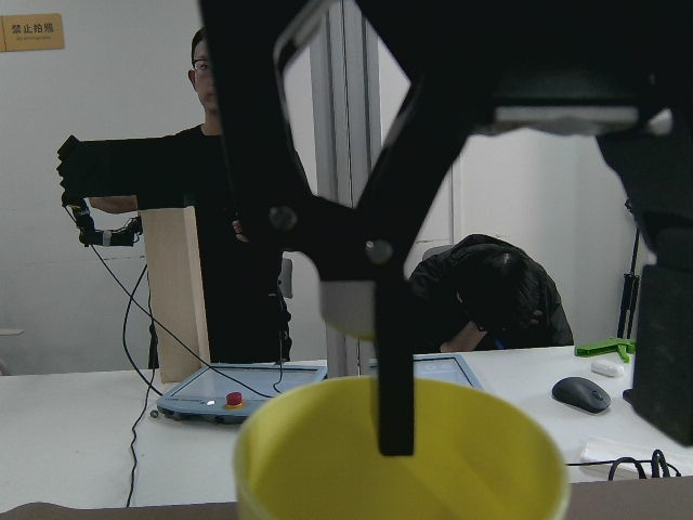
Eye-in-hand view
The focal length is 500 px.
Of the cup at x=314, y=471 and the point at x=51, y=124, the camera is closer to the cup at x=314, y=471.
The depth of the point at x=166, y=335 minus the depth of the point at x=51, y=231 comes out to -1.24 metres.
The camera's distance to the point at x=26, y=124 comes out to 2.30 metres.
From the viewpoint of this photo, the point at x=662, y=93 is 0.10 metres away.
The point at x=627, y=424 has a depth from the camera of 0.86 metres.
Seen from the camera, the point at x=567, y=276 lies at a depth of 2.52 metres.
